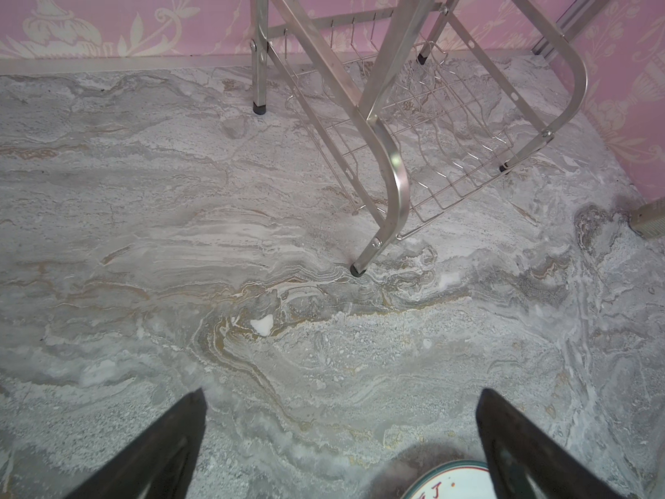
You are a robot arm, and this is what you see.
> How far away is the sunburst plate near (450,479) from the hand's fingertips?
The gap is 239 mm.
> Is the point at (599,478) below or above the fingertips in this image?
The point at (599,478) appears below the fingertips in the image.
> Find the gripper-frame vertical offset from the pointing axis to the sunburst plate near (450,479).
It's 203 mm down in the gripper's frame.
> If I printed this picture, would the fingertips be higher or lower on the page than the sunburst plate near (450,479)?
The fingertips are higher in the picture.
